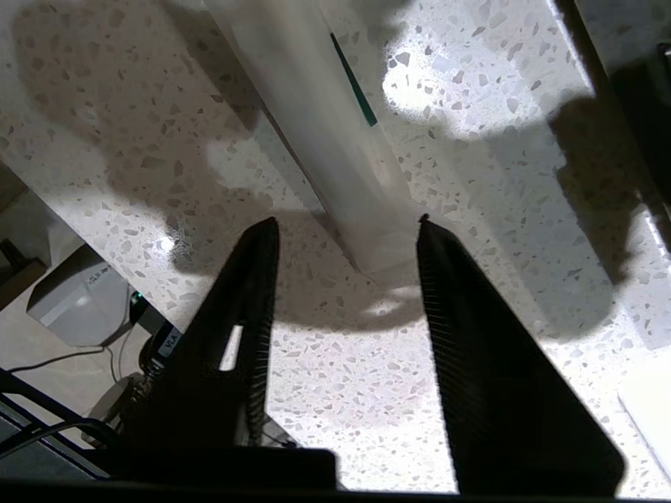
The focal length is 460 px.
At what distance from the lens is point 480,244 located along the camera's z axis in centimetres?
16.5

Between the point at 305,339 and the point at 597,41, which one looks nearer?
the point at 597,41

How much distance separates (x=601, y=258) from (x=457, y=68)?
8.7 cm

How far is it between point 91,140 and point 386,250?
4.22 inches

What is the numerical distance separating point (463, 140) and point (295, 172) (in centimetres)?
5.6

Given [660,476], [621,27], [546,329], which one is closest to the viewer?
[621,27]

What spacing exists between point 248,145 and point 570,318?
0.137 meters

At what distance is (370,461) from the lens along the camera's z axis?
0.217 m

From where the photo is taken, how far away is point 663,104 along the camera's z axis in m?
0.132

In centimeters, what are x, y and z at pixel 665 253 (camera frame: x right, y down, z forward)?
(11.7, 0.1, 16.7)

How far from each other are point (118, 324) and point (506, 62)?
0.991 meters

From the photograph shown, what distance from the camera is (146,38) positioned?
135 millimetres

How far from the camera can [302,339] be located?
0.185m

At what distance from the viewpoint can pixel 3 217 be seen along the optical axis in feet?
3.603

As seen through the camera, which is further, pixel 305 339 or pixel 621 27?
pixel 305 339

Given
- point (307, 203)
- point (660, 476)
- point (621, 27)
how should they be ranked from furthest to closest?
point (660, 476)
point (307, 203)
point (621, 27)

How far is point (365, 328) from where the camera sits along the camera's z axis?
7.18 inches

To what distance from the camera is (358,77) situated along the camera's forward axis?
5.50 inches

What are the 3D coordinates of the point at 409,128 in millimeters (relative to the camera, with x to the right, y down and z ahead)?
(23, -39, 147)

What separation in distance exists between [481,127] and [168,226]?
11.2 centimetres

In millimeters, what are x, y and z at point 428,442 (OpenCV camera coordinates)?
(43, 88, 211)

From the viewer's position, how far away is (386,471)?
220 mm

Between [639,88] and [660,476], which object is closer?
[639,88]
